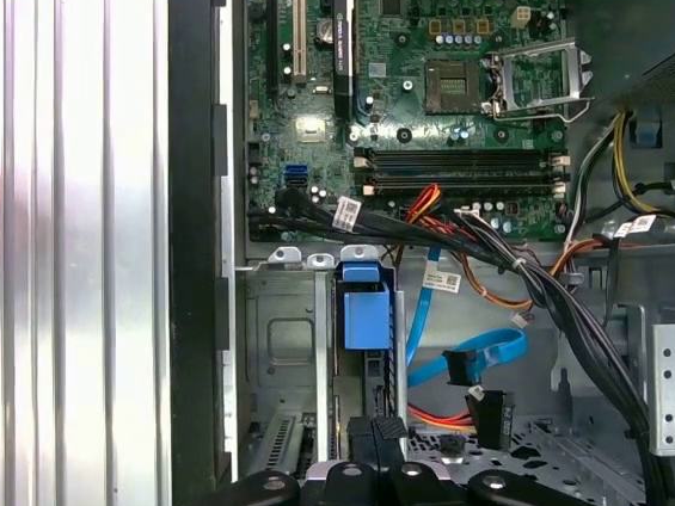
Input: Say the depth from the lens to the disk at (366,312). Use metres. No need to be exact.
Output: 0.22 m
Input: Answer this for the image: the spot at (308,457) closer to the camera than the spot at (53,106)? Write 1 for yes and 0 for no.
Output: 1
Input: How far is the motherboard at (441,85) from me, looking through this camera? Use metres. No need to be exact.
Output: 0.36 m
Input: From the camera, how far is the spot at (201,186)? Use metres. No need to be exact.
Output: 0.20 m
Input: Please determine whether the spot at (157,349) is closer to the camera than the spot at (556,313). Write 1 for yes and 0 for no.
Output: 0
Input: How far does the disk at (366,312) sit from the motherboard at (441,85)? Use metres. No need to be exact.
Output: 0.22 m
